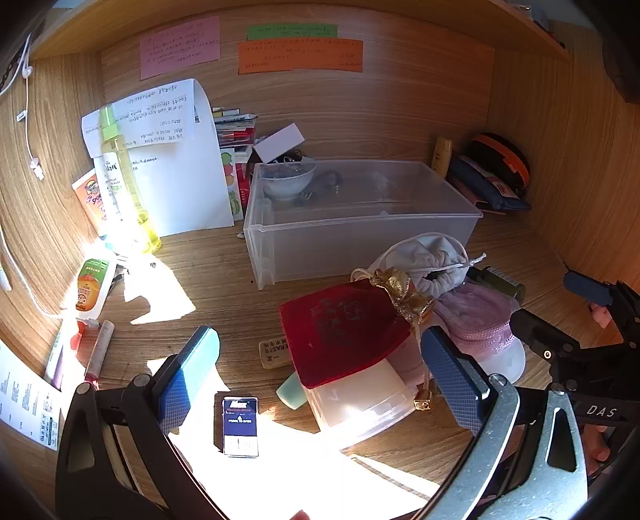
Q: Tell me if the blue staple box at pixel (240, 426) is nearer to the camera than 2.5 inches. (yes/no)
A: no
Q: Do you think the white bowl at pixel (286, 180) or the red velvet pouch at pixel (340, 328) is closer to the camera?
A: the red velvet pouch
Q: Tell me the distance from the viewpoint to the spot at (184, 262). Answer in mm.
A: 278 millimeters
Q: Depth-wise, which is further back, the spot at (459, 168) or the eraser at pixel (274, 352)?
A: the spot at (459, 168)
